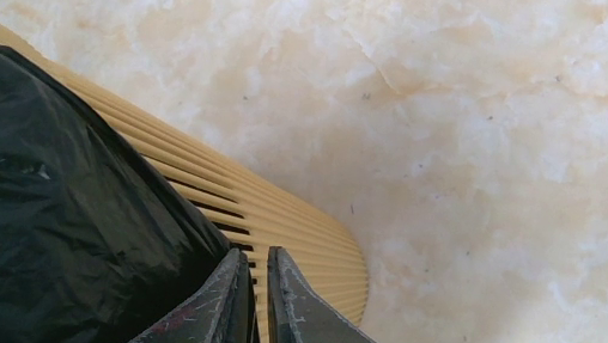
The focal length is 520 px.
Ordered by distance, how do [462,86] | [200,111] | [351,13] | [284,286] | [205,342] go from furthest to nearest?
[200,111], [351,13], [462,86], [284,286], [205,342]

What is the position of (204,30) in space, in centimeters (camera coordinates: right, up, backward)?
(-8.8, 12.4, -45.3)

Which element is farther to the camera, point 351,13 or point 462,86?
point 351,13

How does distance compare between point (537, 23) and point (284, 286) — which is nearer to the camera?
point (284, 286)

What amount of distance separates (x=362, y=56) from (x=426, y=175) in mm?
103

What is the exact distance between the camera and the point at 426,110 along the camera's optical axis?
370 millimetres

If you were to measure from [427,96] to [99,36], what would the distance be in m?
0.323

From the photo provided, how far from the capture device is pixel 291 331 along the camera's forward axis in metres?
0.087

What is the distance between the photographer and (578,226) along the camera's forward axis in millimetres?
323

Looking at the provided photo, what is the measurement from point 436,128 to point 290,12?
155mm

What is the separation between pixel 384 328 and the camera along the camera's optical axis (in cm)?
35.2

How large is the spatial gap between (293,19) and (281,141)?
3.97 inches

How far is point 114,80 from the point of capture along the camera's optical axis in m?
0.481

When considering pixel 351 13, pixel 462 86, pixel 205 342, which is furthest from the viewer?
pixel 351 13

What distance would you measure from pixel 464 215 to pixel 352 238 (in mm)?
76

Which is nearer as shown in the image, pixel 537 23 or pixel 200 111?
pixel 537 23

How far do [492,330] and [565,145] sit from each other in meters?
0.125

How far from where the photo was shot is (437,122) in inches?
14.39

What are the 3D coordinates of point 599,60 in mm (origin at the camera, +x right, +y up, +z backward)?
(184, 70, -337)

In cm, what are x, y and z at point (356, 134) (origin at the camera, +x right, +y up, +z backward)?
(3.8, 2.7, -38.5)

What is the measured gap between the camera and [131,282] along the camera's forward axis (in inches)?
4.79

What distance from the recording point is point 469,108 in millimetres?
360

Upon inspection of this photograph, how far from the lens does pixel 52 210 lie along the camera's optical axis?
0.367 feet
